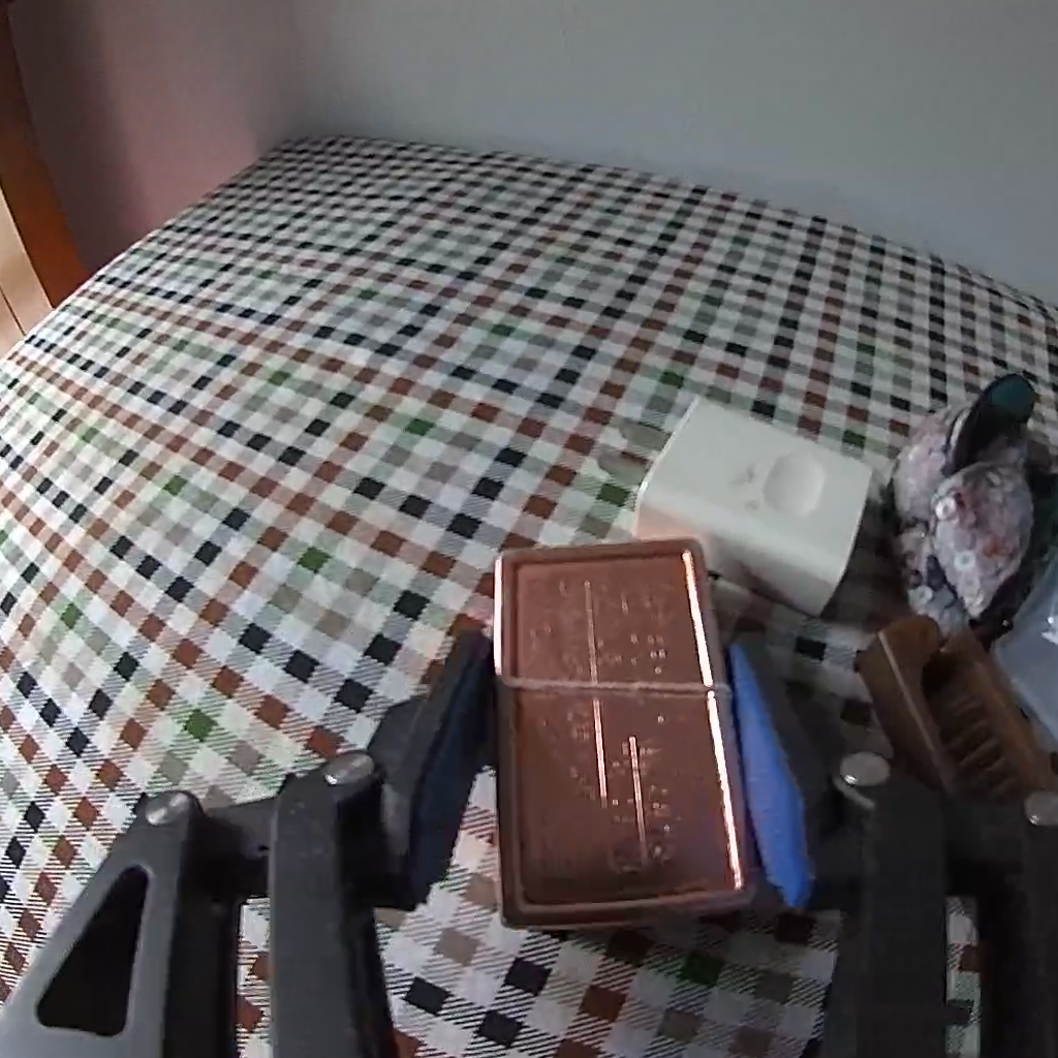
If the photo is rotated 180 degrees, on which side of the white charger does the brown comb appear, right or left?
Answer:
left
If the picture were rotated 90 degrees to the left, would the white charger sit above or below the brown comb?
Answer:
below
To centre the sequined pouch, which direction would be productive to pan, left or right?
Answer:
right
